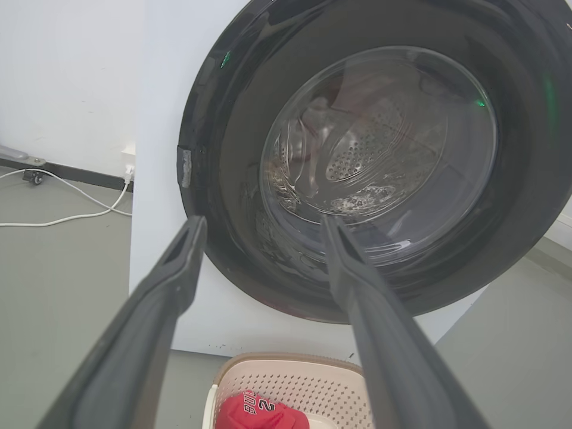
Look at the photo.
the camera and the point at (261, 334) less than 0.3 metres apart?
Nope

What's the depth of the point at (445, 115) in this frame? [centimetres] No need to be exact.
38

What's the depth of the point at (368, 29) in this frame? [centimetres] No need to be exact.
29

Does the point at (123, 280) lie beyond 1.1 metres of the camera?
Nope

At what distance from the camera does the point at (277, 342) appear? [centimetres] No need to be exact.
59

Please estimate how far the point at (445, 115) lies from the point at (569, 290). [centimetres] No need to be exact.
150

